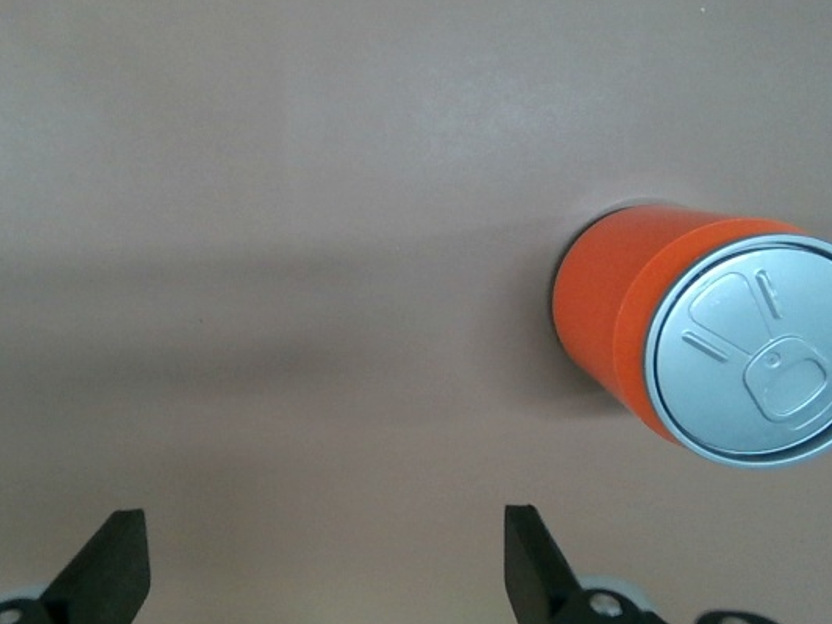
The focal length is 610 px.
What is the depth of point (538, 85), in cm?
56.9
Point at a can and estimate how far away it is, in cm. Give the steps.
Position in the image: (718, 322)
Endpoints: (694, 451), (727, 215)
Size in pixels = √((727 − 694)² + (451 − 215)²) = 238 px
Actual size ≈ 16.9 cm
Distance from the camera = focal length × actual size / size in pixels = 610 × 16.9 / 238 = 43.3 cm
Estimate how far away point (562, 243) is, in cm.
59.7
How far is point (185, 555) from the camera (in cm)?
67.7
